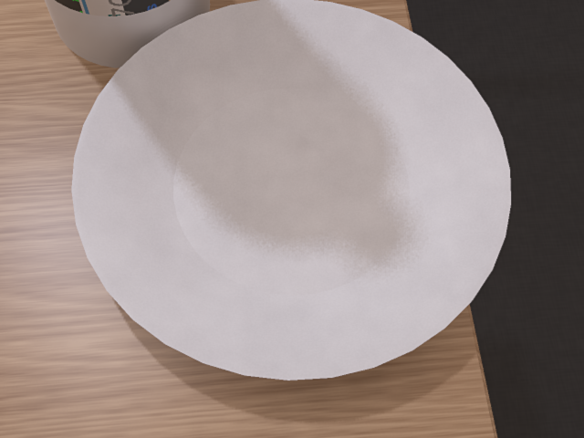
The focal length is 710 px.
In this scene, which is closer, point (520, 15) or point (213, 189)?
point (213, 189)

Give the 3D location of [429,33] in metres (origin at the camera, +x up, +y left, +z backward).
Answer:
(0.388, -0.287, -1.488)

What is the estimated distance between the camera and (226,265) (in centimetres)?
33.0

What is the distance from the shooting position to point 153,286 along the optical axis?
1.022 ft

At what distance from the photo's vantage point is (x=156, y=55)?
36.1cm

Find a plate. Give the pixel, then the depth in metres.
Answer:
[291,189], 0.349 metres

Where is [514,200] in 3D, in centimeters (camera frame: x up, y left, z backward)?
(3.5, -41.0, -131.5)

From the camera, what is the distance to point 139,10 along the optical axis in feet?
1.142

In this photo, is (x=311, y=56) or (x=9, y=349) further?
(x=311, y=56)

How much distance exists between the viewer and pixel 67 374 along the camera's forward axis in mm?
309

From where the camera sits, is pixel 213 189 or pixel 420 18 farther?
pixel 420 18

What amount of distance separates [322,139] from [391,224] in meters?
0.058

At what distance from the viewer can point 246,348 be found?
298mm

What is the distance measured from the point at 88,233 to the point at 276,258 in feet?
0.278

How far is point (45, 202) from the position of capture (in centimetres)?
34.7

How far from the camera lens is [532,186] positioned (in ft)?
4.361

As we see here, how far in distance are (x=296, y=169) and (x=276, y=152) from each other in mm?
14

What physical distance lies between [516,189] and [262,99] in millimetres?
1047
